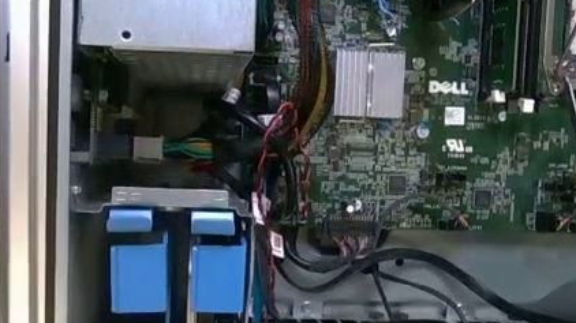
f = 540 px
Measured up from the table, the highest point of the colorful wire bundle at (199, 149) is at 9.0 centimeters.
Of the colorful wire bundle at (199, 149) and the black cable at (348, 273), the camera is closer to the colorful wire bundle.
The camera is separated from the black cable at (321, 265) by 34.3 centimeters.
